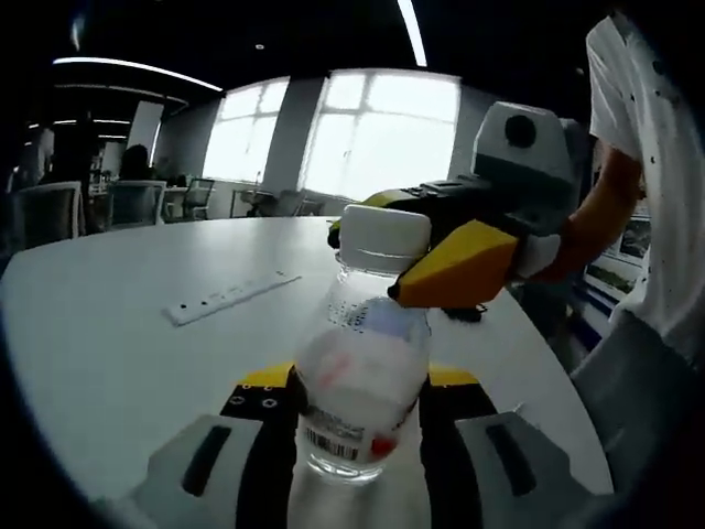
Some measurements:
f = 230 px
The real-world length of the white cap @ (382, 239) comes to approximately 3.1 centimeters.
